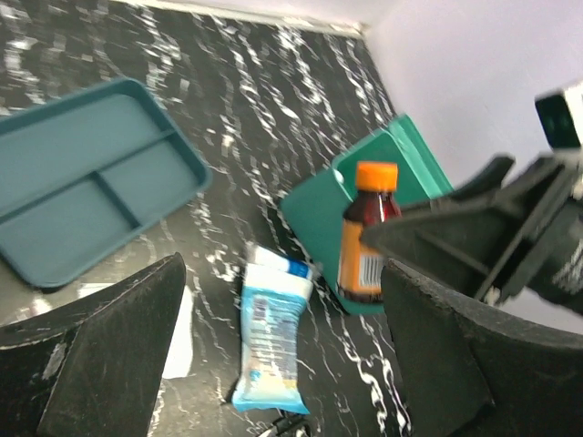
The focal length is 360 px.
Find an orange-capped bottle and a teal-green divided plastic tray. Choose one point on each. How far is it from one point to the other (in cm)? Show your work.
Orange-capped bottle: at (373, 207), depth ≈ 24.1 cm
Teal-green divided plastic tray: at (312, 209), depth ≈ 45.8 cm
Gap in the image plane ≈ 2.5 cm
Depth gap = 45.8 - 24.1 = 21.7 cm
Total distance = √(gap in the image plane² + depth gap²) = √(2.5² + 21.7²) = 21.8 cm
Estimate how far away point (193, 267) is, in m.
0.41
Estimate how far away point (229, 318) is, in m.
0.41
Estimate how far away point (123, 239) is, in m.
0.35
